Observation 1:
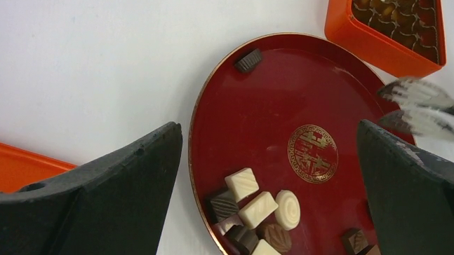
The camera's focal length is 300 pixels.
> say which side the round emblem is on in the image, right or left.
right
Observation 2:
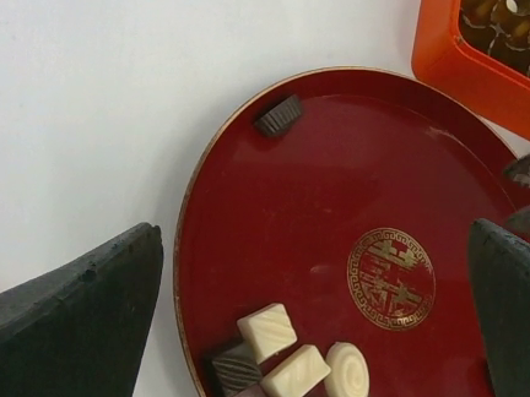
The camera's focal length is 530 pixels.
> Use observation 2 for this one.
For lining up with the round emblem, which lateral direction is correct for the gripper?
right
